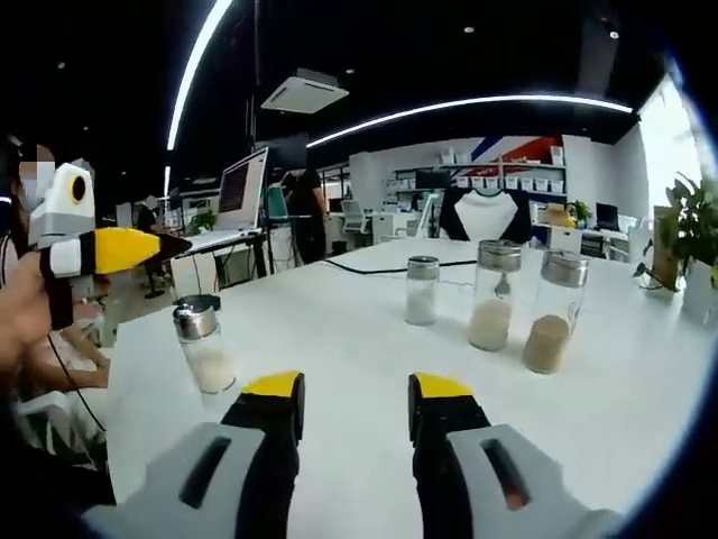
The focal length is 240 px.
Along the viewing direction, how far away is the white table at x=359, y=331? Depth: 12.3 inches.
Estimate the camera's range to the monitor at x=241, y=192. Its depth is about 26.3 inches.
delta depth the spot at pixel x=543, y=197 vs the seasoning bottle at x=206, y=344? The spot at pixel x=543, y=197 is 123.0 inches farther back.
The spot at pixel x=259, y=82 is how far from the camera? 15.8 inches or so.
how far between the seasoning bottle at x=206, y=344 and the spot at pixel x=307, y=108 Straight line: 146.5 inches.
